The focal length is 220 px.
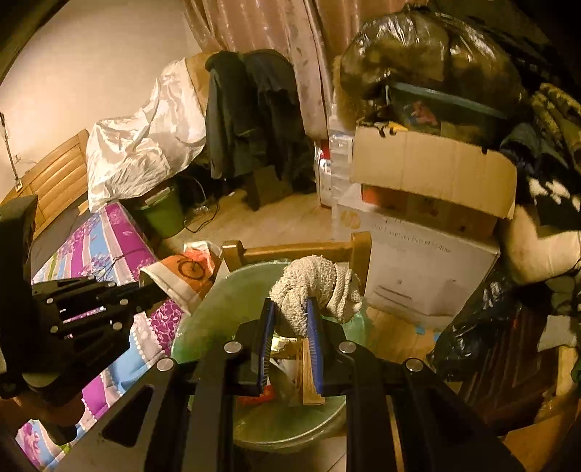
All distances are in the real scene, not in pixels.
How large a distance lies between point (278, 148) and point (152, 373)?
125.3cm

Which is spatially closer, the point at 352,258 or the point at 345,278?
the point at 345,278

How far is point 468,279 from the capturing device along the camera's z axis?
473mm

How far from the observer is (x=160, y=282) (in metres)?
0.152

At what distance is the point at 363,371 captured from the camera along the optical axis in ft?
0.211

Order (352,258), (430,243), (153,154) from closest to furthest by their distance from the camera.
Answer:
(352,258), (430,243), (153,154)

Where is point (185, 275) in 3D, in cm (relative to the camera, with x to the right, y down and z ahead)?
(-8.7, 2.3, 17.0)

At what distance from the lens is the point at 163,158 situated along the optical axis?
1134 millimetres

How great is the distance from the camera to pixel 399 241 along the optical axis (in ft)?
1.866

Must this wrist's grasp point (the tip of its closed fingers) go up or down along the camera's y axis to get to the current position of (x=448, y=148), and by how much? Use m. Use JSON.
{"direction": "up", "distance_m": 0.235}

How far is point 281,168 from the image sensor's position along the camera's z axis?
4.381ft

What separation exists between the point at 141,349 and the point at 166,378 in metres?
0.312

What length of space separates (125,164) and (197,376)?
1.471m

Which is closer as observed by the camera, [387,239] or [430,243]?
[430,243]

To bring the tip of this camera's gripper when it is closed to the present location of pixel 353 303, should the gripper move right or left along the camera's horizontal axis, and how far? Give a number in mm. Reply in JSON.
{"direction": "right", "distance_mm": 42}

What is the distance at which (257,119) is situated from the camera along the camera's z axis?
100.1 centimetres

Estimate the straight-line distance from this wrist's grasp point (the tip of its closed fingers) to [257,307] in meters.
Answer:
0.246

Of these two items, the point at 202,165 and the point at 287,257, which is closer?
the point at 287,257

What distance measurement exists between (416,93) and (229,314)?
0.533 meters

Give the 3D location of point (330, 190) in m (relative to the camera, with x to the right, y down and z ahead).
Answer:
(0.239, -0.335, 1.277)

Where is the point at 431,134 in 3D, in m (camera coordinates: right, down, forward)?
(0.294, -0.233, 0.349)

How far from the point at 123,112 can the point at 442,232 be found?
231.5cm

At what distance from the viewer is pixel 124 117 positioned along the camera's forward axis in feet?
3.889

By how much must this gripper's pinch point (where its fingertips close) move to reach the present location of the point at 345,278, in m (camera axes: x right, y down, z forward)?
(0.035, -0.016, 0.013)

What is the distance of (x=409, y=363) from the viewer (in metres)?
0.067

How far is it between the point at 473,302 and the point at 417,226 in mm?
272

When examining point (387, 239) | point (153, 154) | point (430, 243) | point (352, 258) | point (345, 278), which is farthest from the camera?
point (153, 154)
